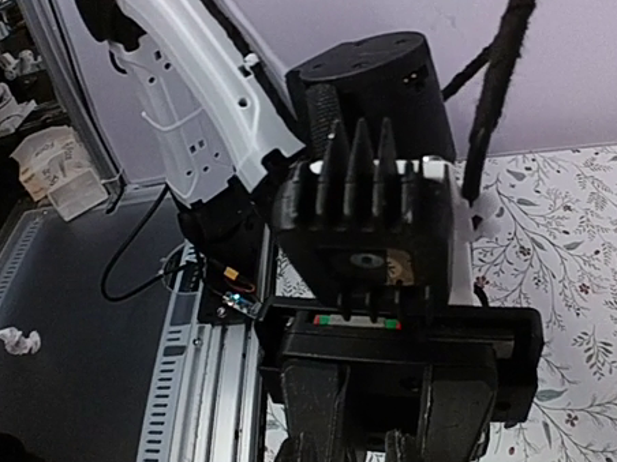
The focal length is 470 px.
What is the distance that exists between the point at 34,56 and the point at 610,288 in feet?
4.212

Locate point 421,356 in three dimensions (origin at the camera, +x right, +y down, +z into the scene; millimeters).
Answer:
(34, 39, 137)

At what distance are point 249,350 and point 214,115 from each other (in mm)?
311

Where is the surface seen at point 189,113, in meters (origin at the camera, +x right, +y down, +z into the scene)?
(-0.111, -0.108, 0.413)

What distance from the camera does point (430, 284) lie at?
10.5 cm

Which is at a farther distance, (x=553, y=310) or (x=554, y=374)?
(x=553, y=310)

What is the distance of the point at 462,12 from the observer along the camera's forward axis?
576mm

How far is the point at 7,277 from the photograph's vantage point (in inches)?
27.21

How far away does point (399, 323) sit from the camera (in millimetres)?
149

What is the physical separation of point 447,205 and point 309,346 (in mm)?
79

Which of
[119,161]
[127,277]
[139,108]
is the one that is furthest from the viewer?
[119,161]

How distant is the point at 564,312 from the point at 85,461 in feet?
1.850

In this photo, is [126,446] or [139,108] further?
[139,108]

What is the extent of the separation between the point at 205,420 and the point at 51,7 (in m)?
0.597

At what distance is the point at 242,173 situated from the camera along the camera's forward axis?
0.283m

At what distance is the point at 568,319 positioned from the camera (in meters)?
0.454

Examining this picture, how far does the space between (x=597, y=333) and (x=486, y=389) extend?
40.7cm

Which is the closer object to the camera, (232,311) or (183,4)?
(183,4)

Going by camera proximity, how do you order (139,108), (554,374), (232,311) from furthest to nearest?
(139,108), (232,311), (554,374)

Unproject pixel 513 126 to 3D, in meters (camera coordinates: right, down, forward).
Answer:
(0.336, -0.172, 0.698)

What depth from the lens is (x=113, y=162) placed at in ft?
2.494

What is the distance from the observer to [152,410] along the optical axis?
1.566 feet

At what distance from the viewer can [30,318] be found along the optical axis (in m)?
0.613
